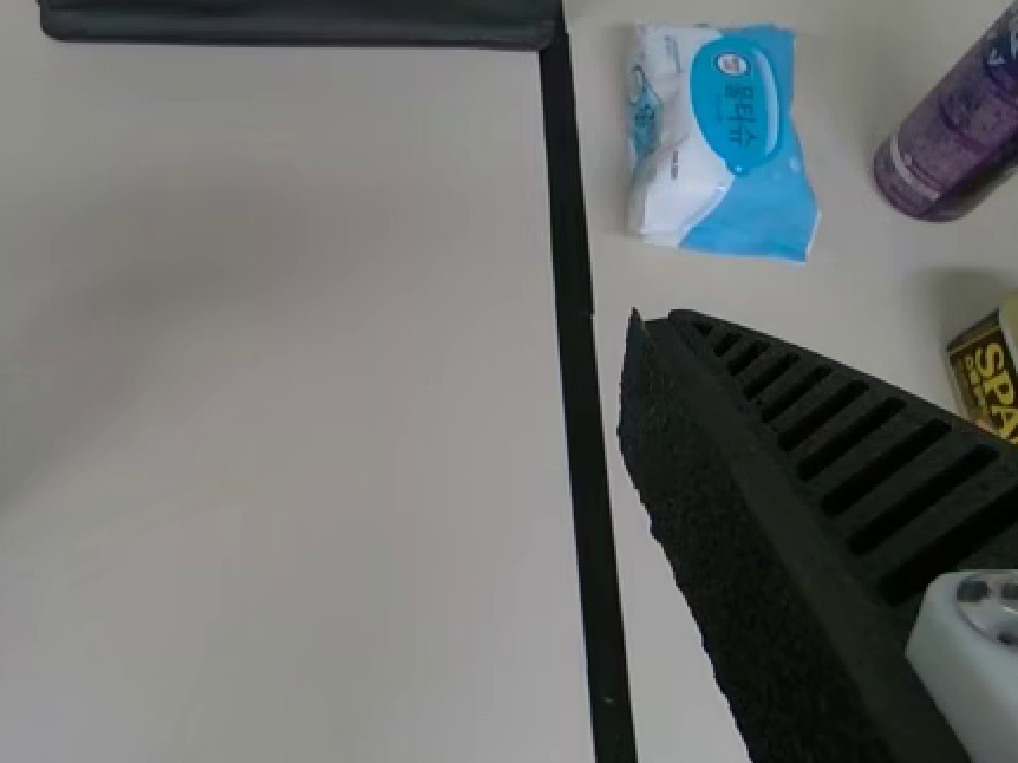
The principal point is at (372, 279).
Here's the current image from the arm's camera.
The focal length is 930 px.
### The camera defines the axes x right, y down, z forward. What's the position of the wipes pack relative to it in cm?
[16.7, -5.2, 44.7]

### Write the position of the black strip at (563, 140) relative to the camera as x, y, z, in cm, using the axes x right, y down, z forward.
[10.5, -7.7, 51.4]

